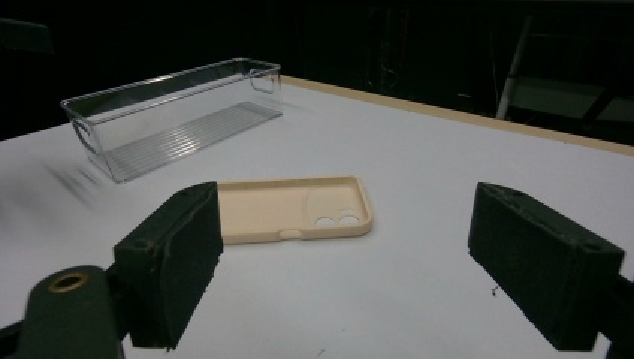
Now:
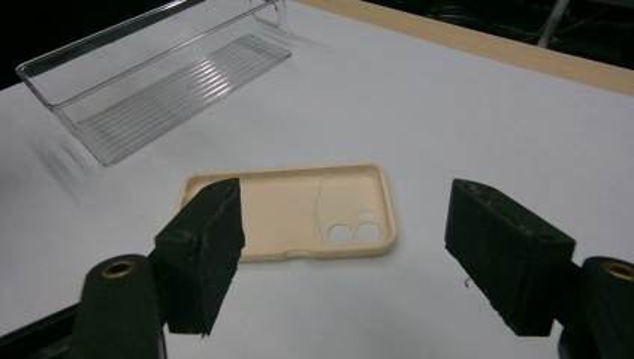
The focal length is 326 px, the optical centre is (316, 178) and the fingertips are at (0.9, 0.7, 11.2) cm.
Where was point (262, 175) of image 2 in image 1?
[257, 186]
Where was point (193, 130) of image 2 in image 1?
[196, 161]
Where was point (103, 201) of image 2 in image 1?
[114, 206]
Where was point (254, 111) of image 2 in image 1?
[251, 148]
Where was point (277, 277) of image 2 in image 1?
[272, 253]
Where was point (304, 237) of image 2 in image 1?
[294, 225]
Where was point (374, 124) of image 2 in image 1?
[352, 155]
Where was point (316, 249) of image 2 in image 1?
[305, 228]
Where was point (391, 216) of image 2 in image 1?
[367, 209]
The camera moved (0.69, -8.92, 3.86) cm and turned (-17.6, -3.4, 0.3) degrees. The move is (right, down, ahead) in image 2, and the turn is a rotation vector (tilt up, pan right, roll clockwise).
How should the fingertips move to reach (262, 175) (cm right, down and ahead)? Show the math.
Same point in image 1: (257, 186)
Lens distortion: small
Without the rotation = (257, 186) rotated by (17.6, 3.4, -0.3) degrees = (275, 84)
Parallax in y = 84 - 175 = -91 px
Pixels from centre = 84 - 178 = -94 px
Depth = (focal length * move down - pixels from centre * move ahead) / parallax = (326 * (-8.92) - (-94) * 3.86) / (-91) = (-2907.92 - (-362.84)) / (-91) = -2545.08 / (-91) = 28.0 cm
Right of the camera = (x - centre x) * depth / focal length = (262 - 316) * 28.0 / 326 = -4.6 cm
Down from the camera = (y - centre y) * depth / focal length = (175 - 178) * 28.0 / 326 = -0.3 cm
Offset = (right, down, depth) - fingertips = (-4.6, -0.3, 28.0) - (0.9, 0.7, 11.2) = (-5.5, -1.0, 16.8) cm
Between the fingers? no
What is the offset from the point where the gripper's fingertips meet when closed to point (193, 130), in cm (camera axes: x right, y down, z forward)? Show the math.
Same point in image 1: (196, 161)
Lens distortion: small
Without the rotation = (196, 161) rotated by (17.6, 3.4, -0.3) degrees = (210, 58)
Parallax in y = 58 - 130 = -72 px
Pixels from centre = 58 - 178 = -120 px
Depth = (focal length * move down - pixels from centre * move ahead) / parallax = (326 * (-8.92) - (-120) * 3.86) / (-72) = (-2907.92 - (-463.2)) / (-72) = -2444.72 / (-72) = 34.0 cm
Right of the camera = (x - centre x) * depth / focal length = (193 - 316) * 34.0 / 326 = -12.8 cm
Down from the camera = (y - centre y) * depth / focal length = (130 - 178) * 34.0 / 326 = -5.0 cm
Offset = (right, down, depth) - fingertips = (-12.8, -5.0, 34.0) - (0.9, 0.7, 11.2) = (-13.7, -5.7, 22.8) cm
Between the fingers? no
